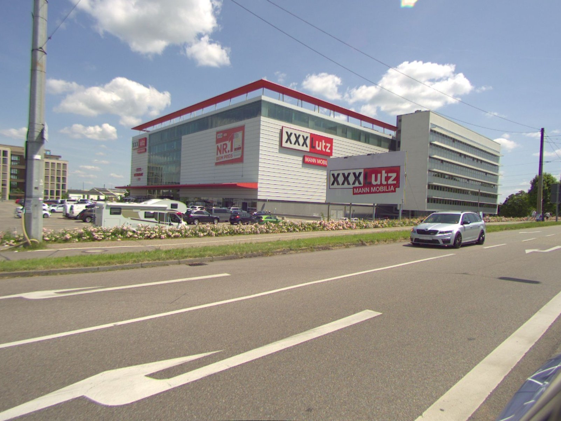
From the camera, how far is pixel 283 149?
78.2 meters

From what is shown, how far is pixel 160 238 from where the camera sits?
1403 cm

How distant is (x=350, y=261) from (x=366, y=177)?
2255cm

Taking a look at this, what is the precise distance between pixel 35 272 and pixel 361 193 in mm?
27333

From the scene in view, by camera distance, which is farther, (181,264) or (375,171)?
(375,171)

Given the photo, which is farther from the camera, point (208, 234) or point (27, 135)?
point (208, 234)

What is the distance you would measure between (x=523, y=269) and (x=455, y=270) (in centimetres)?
187

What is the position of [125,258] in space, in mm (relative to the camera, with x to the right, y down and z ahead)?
(-3932, 1183, 8637)

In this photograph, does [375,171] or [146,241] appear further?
[375,171]

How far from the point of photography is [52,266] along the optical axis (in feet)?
25.5

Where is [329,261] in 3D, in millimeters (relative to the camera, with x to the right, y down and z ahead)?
(1354, 1359, 9748)

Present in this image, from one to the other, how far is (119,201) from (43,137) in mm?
17391

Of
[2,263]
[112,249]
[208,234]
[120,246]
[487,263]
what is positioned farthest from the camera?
[208,234]

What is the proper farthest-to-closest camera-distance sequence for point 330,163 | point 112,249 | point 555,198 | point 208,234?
point 555,198
point 330,163
point 208,234
point 112,249

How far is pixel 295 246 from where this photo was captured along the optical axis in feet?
39.4

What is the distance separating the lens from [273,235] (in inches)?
632

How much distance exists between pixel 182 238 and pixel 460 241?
10982mm

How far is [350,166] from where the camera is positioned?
3249 centimetres

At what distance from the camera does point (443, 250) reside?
1270 centimetres

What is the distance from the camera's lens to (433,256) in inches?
434

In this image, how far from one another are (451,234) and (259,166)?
61.7m

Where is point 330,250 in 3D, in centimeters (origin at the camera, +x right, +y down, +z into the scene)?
(173, 134, 1227)

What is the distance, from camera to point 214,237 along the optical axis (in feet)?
48.9
